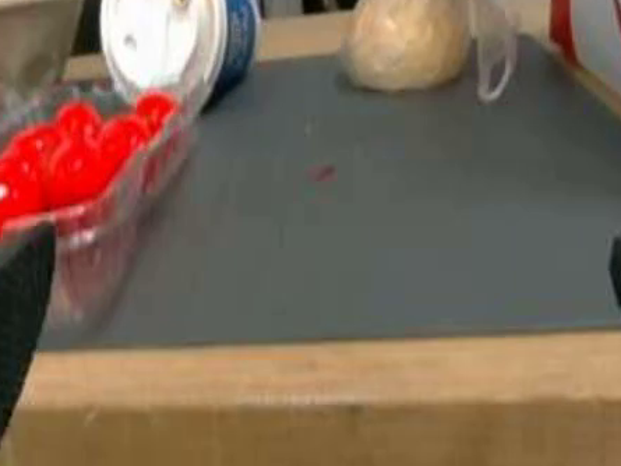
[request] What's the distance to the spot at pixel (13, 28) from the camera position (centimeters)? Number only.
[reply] 47.7
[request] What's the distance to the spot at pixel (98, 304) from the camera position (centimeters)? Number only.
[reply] 21.8
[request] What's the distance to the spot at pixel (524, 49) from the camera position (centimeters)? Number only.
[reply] 50.0
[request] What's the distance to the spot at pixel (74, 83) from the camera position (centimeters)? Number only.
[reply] 60.8
